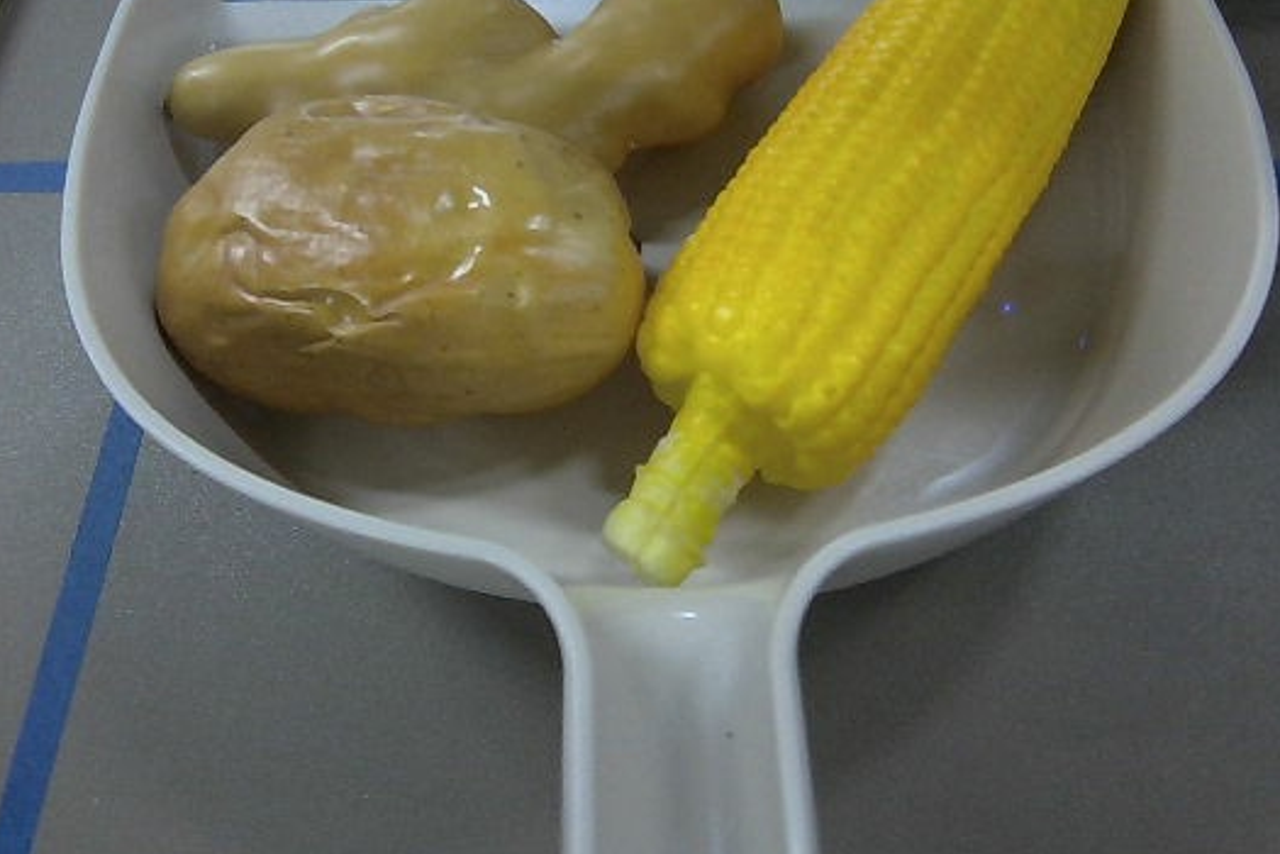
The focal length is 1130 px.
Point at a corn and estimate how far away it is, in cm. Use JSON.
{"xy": [810, 306], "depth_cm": 18.7}
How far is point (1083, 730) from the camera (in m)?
0.218
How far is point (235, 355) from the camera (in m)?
0.200
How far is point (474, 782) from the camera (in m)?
0.231
